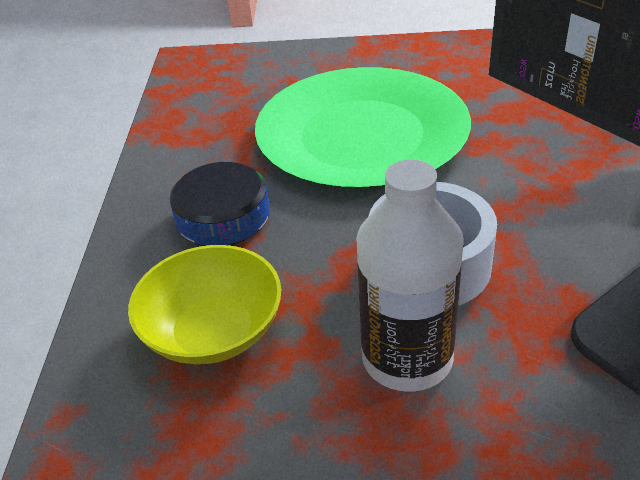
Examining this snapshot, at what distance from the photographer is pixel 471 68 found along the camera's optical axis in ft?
2.73

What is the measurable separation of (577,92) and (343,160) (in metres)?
0.25

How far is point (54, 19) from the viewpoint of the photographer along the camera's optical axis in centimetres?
276.2

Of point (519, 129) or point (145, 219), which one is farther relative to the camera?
point (519, 129)

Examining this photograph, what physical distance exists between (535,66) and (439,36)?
37.7 centimetres

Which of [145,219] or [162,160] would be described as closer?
[145,219]

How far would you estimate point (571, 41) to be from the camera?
50.1cm

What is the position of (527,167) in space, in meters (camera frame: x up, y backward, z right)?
(0.068, -0.687, 0.195)

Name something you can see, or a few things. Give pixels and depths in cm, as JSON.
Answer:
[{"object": "can", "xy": [220, 204], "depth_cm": 62.1}, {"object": "bottle", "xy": [409, 281], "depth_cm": 43.5}]

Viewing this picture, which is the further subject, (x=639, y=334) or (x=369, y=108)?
(x=369, y=108)

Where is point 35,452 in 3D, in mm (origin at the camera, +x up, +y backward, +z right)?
(-143, -492, -192)

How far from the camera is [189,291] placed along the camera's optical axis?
0.58 metres

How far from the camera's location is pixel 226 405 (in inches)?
20.06

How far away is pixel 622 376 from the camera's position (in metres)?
0.49

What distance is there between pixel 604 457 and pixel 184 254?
1.096 ft

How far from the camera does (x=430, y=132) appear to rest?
729 millimetres

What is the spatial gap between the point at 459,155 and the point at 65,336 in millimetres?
395

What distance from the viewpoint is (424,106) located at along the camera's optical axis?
761 mm
